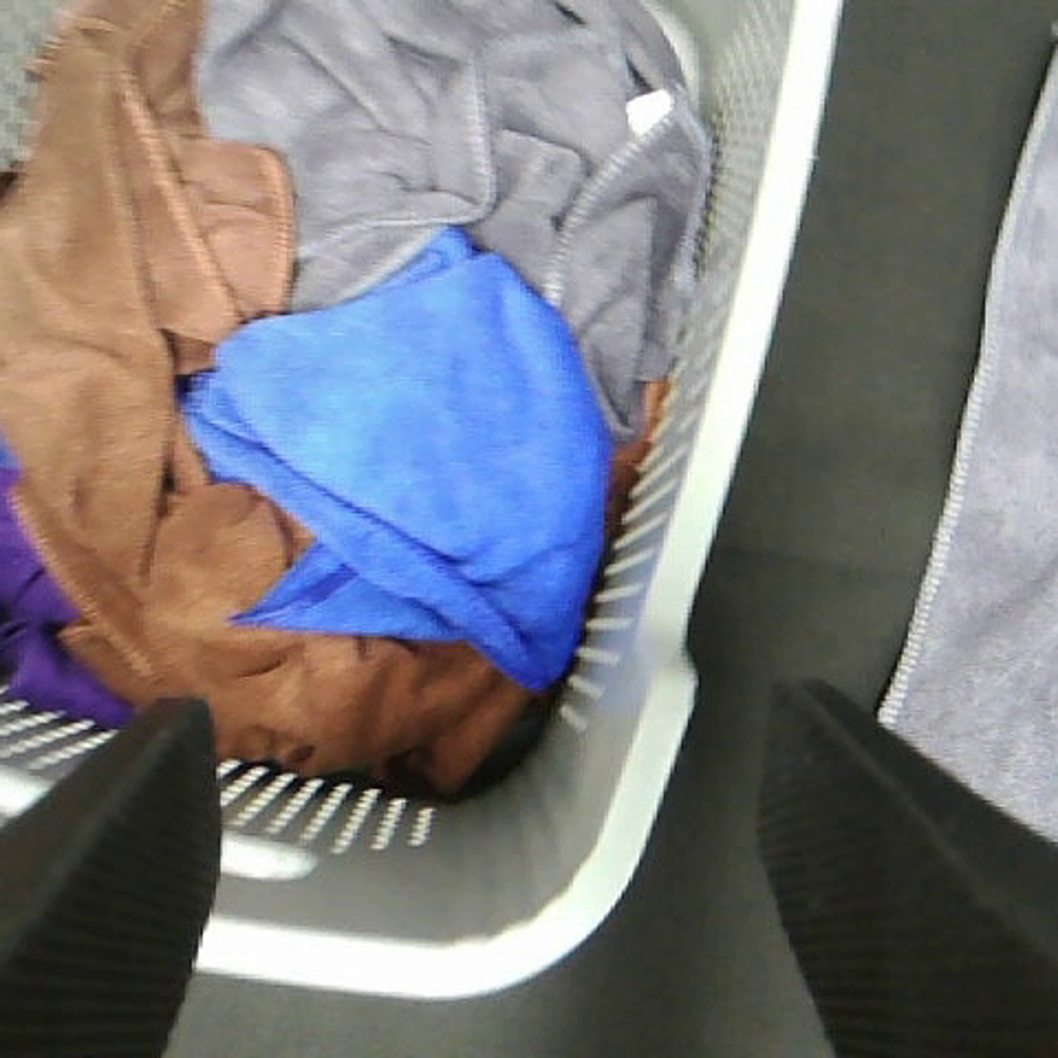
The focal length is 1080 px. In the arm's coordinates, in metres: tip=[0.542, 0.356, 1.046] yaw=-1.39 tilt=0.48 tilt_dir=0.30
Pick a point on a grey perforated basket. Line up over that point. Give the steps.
Grey perforated basket: pixel (360, 891)
Spot straight below the gripper: (509, 660)
Gap right in the picture ≈ -0.035 m
Gap up in the picture ≈ -0.054 m
Picture right, in the arm's axes = (cos(yaw), sin(yaw)) = (cos(-1.39), sin(-1.39)) = (0.180, -0.984)
Picture up, in the arm's axes = (-sin(yaw), cos(yaw)) = (0.984, 0.180)
Move = gap right × picture right + gap up × picture up = -0.035 × (0.180, -0.984) + (-0.054) × (0.984, 0.180) = (-0.059, 0.025) m
Goal = tip + move = (0.542, 0.356) + (-0.059, 0.025) = (0.483, 0.381) m
Length of the move = √((-0.059)² + 0.025²) = 0.064 m
Lined up to begin with (within 0.02 m)? 0.064 ≥ 0.02, so no
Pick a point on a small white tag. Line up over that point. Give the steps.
Small white tag: pixel (649, 109)
Spot straight below the gripper: (509, 660)
Gap right in the picture ≈ 0.048 m
Gap up in the picture ≈ 0.203 m
Picture right, in the arm's axes = (cos(yaw), sin(yaw)) = (cos(-1.39), sin(-1.39)) = (0.180, -0.984)
Picture up, in the arm's axes = (-sin(yaw), cos(yaw)) = (0.984, 0.180)
Move = gap right × picture right + gap up × picture up = 0.048 × (0.180, -0.984) + 0.203 × (0.984, 0.180) = (0.208, -0.011) m
Goal = tip + move = (0.542, 0.356) + (0.208, -0.011) = (0.750, 0.345) m
Length of the move = √(0.208² + (-0.011)²) = 0.208 m
Lined up to begin with (within 0.02 m)? 0.208 ≥ 0.02, so no
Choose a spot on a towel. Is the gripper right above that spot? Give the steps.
Towel: pixel (1041, 682)
Spot straight below the gripper: (509, 660)
Gap right in the picture ≈ 0.206 m
Gap up in the picture ≈ -0.006 m
Picture right, in the arm's axes = (cos(yaw), sin(yaw)) = (cos(-1.39), sin(-1.39)) = (0.180, -0.984)
Picture up, in the arm's axes = (-sin(yaw), cos(yaw)) = (0.984, 0.180)
Move = gap right × picture right + gap up × picture up = 0.206 × (0.180, -0.984) + (-0.006) × (0.984, 0.180) = (0.031, -0.204) m
Goal = tip + move = (0.542, 0.356) + (0.031, -0.204) = (0.573, 0.152) m
Length of the move = √(0.031² + (-0.204)²) = 0.206 m
Lined up (within 0.02 m)? 0.206 ≥ 0.02, so no
